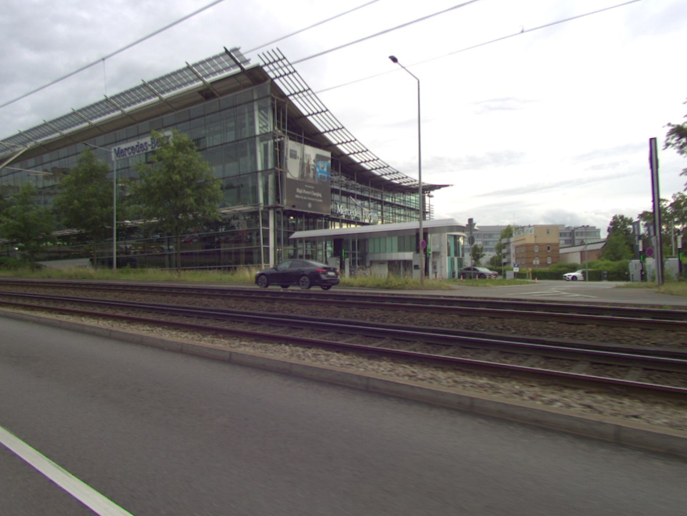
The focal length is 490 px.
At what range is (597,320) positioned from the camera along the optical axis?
8645 millimetres

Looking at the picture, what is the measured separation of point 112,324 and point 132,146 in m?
53.5

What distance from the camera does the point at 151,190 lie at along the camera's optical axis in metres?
37.7

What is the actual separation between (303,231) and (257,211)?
25.0 feet

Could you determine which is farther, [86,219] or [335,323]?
[86,219]

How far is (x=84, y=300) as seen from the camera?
17543 mm

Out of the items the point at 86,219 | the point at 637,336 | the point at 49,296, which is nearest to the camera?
the point at 637,336

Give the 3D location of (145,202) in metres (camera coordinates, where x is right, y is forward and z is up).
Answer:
(-15.48, 37.57, 4.19)

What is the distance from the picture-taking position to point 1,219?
49132 millimetres

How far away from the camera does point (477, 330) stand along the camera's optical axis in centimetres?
888

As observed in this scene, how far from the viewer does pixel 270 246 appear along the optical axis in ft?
169

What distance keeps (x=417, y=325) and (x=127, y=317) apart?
7.19m

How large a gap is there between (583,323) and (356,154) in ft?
176

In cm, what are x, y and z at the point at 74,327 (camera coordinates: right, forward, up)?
(-551, 986, -137)

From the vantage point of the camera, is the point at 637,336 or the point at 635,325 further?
the point at 635,325

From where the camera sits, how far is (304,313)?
38.9 feet

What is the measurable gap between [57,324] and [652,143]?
3007 cm

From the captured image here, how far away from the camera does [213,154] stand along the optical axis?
56.7 metres

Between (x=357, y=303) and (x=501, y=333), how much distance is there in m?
4.14

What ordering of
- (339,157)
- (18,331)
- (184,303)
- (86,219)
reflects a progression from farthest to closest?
(339,157) > (86,219) > (184,303) > (18,331)

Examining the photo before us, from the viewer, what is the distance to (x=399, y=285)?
1045 inches

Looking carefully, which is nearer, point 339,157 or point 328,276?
point 328,276

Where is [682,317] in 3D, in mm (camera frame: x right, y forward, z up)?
(6204, 9077, -1065)
